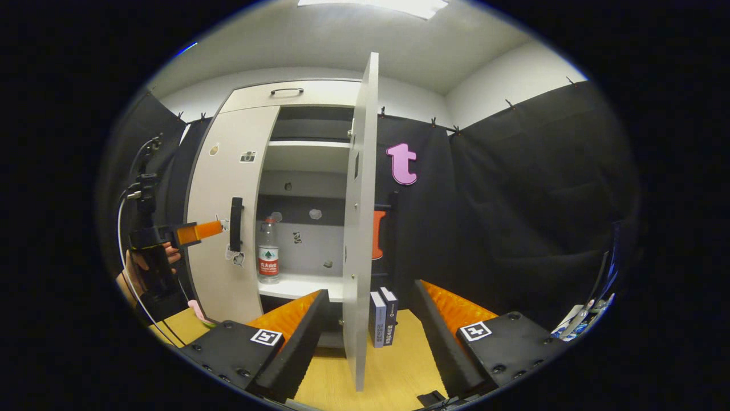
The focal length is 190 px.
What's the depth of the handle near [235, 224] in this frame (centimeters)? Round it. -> Approximately 36 centimeters.
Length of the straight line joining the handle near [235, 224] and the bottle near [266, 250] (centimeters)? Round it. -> Approximately 18 centimeters.
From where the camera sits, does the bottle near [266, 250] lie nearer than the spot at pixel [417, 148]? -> Yep.
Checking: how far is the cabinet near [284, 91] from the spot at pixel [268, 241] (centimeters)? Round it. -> Approximately 59 centimeters.
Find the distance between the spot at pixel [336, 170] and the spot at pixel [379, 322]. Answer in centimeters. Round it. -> Approximately 73 centimeters.
